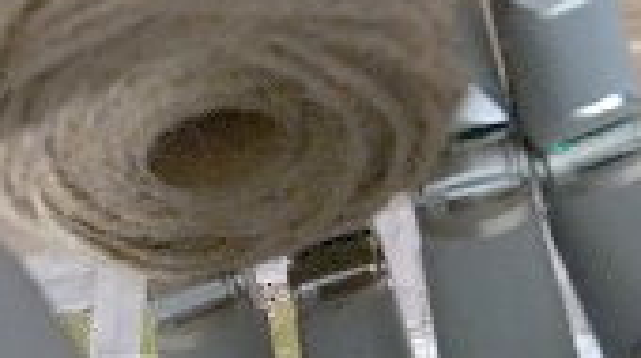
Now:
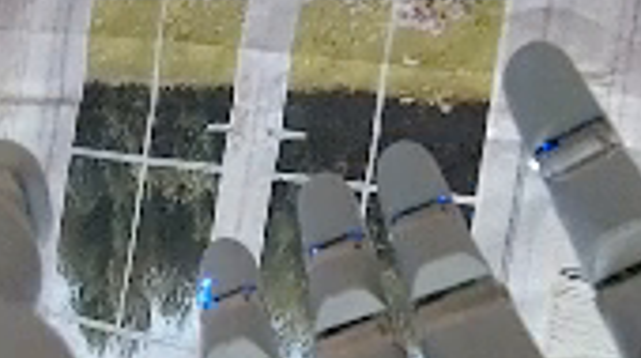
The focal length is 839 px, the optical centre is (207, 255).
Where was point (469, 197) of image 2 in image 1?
out of view
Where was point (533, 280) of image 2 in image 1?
out of view
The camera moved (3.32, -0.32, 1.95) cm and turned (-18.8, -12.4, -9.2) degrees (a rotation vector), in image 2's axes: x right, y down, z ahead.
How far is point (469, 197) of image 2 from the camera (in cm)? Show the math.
Match in image 1: out of view, so can't triangulate
Depth: about 54.6 cm
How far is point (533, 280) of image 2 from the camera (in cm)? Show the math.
Match in image 1: out of view, so can't triangulate
Depth: about 52.1 cm
